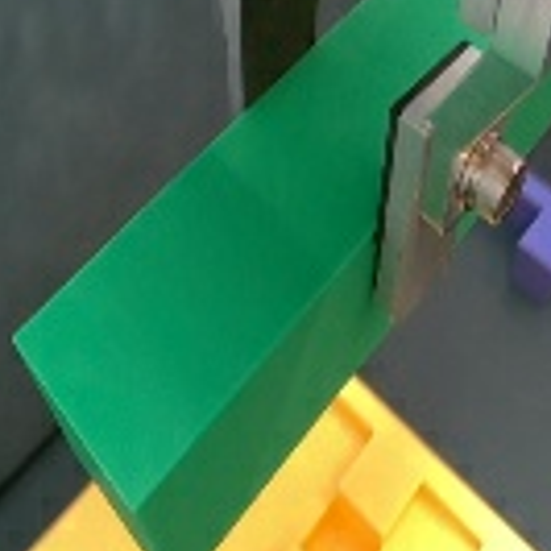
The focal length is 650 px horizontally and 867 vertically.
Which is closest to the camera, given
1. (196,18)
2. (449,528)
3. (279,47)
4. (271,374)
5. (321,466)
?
(271,374)

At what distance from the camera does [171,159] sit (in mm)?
467

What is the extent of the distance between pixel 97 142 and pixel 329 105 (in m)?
0.32

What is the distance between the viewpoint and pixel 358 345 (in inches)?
6.36

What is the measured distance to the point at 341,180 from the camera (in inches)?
5.70

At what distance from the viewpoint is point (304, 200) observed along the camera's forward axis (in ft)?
0.47

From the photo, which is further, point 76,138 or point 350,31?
point 76,138

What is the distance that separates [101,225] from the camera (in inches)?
17.31

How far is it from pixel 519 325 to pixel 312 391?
34.2 cm

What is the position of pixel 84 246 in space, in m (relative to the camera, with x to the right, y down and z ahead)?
(-0.125, -0.014, 0.433)

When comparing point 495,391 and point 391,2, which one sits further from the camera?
point 495,391

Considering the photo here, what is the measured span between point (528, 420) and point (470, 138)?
342 mm

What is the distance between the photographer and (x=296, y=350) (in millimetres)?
136

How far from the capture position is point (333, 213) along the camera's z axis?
0.14 m

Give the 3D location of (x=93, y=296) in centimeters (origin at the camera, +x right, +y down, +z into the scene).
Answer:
(-3.6, 0.3, 13.0)

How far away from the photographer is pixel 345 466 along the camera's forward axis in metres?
0.36

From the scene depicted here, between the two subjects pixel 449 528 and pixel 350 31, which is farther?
pixel 449 528

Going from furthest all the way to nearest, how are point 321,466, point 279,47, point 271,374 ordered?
1. point 321,466
2. point 279,47
3. point 271,374

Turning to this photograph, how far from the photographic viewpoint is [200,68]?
480 mm

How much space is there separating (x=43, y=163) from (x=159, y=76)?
9.3 centimetres

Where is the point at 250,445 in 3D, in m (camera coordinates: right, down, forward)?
(-0.005, 0.028, 0.139)
